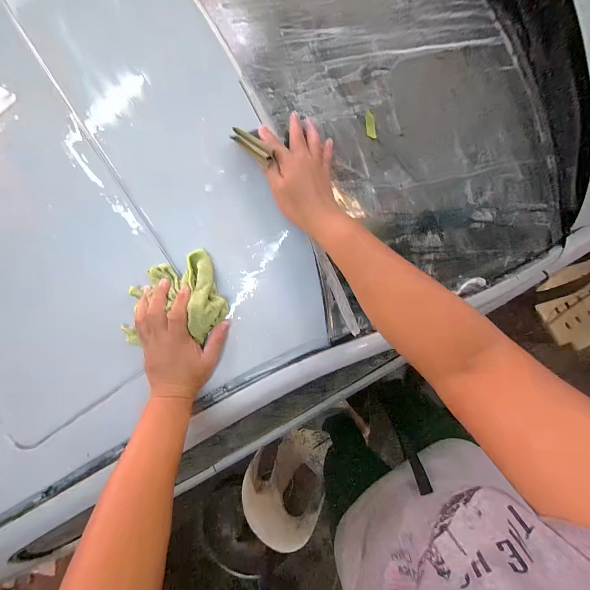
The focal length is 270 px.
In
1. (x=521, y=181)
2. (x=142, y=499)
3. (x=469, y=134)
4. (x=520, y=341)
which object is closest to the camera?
(x=142, y=499)

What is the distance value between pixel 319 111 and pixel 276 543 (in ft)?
4.493

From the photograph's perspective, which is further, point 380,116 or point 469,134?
point 469,134

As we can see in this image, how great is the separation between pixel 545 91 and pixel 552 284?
76.7cm

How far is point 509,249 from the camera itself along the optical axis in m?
0.618

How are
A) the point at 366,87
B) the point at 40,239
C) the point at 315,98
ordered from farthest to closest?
the point at 40,239 > the point at 366,87 > the point at 315,98

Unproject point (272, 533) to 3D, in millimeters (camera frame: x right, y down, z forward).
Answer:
(-87, 920, 1022)

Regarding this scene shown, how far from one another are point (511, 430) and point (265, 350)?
305 mm

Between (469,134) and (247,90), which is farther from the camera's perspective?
(469,134)

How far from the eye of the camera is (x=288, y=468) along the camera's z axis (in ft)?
4.080

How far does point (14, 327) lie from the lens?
1.015 metres

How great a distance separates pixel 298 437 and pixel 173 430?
46.12 inches

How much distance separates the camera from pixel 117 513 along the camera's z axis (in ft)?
0.868

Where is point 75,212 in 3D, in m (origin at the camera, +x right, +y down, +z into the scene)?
(-0.991, -0.375, 1.200)

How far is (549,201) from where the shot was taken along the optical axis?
688 millimetres

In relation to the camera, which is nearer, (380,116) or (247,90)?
(247,90)

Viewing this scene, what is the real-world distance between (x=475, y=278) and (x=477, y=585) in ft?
1.640

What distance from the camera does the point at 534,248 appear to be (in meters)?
0.666

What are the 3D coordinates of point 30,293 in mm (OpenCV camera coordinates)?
(-1022, -6, 1027)

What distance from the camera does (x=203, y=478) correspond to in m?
0.893

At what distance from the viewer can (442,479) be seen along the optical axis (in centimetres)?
47.2

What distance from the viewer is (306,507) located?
1178 millimetres

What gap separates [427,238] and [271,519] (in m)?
1.200
